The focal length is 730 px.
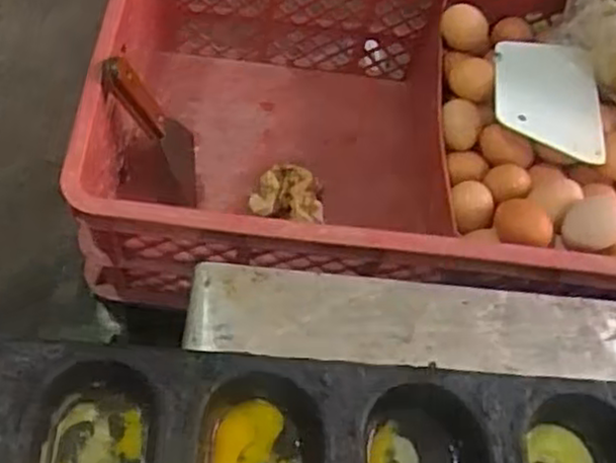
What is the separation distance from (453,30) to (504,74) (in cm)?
9.5

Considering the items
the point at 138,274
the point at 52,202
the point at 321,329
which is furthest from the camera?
the point at 52,202

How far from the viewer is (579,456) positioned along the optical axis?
0.50 m

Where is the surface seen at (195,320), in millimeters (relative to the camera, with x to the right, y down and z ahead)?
(-79, 60, 512)

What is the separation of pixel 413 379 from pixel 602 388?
0.12 metres

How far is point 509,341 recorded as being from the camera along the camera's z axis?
53.8cm

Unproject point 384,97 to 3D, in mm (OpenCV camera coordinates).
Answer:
(89, -158, 852)

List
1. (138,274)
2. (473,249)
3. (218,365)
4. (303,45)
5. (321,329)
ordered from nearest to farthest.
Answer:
(218,365) → (321,329) → (473,249) → (138,274) → (303,45)

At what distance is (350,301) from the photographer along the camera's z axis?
529 millimetres

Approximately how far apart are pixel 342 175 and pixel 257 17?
0.671 ft

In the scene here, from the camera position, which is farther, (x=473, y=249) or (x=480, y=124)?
(x=480, y=124)

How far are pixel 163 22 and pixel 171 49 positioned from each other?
0.04 meters

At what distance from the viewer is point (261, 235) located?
56.1 cm

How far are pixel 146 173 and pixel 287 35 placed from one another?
0.760ft

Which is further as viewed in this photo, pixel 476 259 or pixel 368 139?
pixel 368 139

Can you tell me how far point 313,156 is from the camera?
0.84 m

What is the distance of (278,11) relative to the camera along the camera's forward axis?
31.06 inches

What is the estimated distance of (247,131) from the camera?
0.81 metres

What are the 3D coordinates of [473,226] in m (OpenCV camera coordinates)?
(0.144, -0.007, 0.663)

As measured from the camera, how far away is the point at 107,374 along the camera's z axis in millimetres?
445

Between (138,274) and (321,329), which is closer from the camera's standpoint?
(321,329)

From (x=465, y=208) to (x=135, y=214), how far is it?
29.1cm

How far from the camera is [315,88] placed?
2.794 ft
